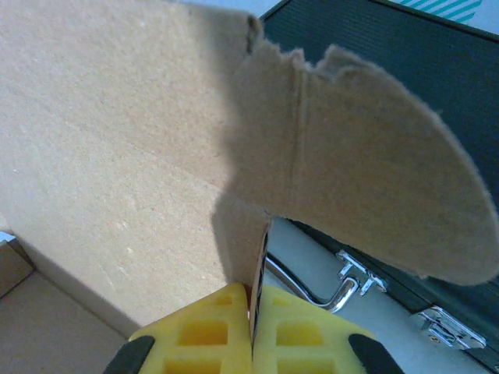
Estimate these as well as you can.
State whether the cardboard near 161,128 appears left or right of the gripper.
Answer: Left
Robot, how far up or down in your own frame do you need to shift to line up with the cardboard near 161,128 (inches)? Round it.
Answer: Up: 2 inches
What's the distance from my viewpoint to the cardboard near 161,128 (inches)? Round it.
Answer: 3 inches
